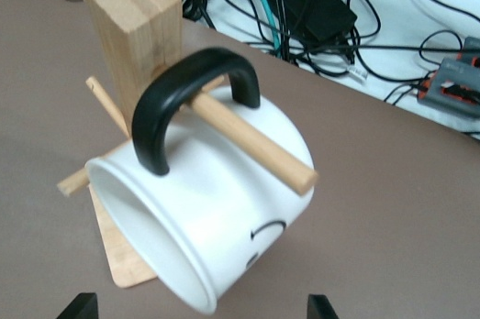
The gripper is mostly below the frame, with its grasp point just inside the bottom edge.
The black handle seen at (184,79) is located 11 cm from the end effector's fingertips.
